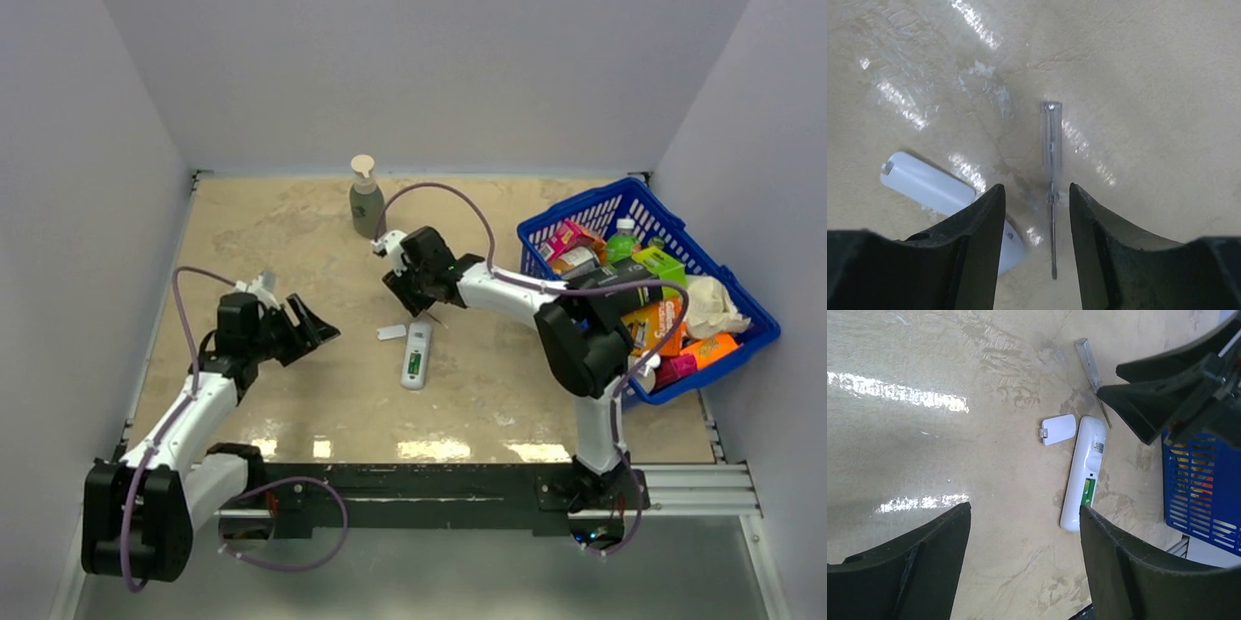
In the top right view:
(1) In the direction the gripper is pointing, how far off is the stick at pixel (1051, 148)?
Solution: It's 3.7 cm.
